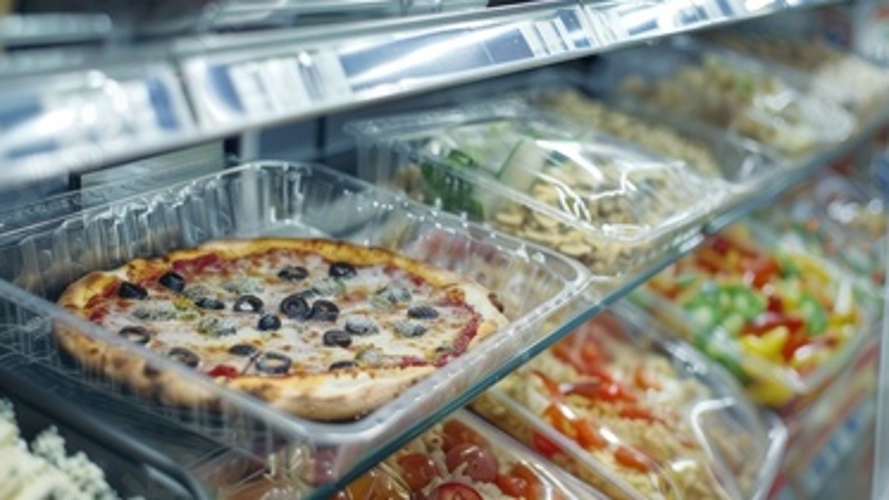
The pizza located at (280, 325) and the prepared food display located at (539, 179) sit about 29.5 cm from each other.
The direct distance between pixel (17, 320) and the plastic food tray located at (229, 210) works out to 22.2 cm.
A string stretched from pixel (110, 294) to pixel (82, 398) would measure 8.0 cm.
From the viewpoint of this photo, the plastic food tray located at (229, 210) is 113.9 cm away.
